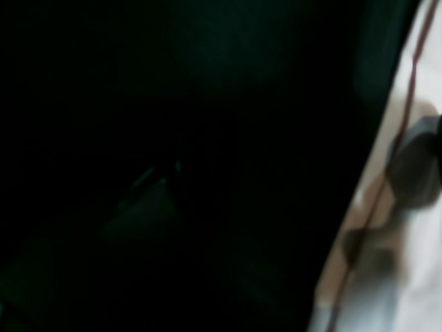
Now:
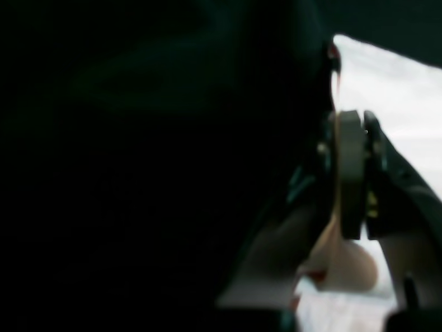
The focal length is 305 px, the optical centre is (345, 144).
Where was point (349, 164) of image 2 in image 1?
moved
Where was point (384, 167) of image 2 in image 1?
on the gripper
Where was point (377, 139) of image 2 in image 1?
on the gripper
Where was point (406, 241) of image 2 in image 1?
on the gripper
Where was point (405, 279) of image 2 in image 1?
on the gripper
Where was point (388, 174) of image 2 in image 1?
on the gripper
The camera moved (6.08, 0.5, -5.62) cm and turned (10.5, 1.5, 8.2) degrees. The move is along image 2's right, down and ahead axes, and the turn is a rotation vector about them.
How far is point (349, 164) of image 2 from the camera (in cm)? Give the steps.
Same point in image 1: it moved, so can't triangulate
Estimated depth ~ 9.8 cm
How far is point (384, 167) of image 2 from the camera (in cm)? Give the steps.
Same point in image 1: it moves with the camera, so can't triangulate
Estimated depth ~ 8.9 cm
